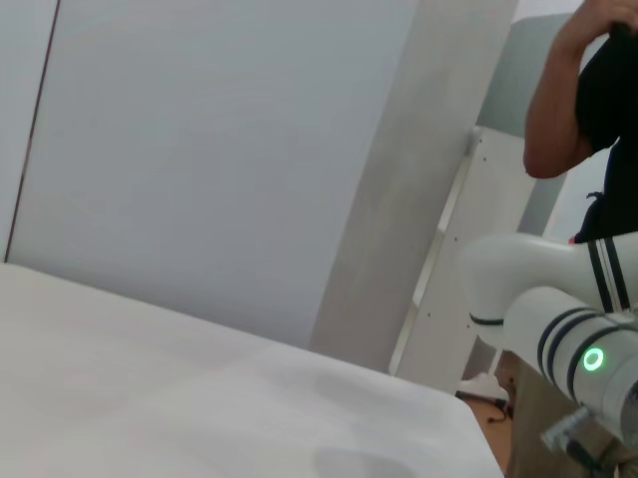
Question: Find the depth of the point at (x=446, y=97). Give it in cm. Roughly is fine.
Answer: 161 centimeters.

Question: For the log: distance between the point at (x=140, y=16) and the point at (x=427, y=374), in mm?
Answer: 1359 millimeters.

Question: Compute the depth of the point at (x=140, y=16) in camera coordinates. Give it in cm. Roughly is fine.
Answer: 70 centimeters.

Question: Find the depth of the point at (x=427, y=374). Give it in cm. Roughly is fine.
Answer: 177 centimeters.

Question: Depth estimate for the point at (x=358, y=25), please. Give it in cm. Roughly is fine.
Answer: 71 centimeters.

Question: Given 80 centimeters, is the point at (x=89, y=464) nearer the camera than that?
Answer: Yep.

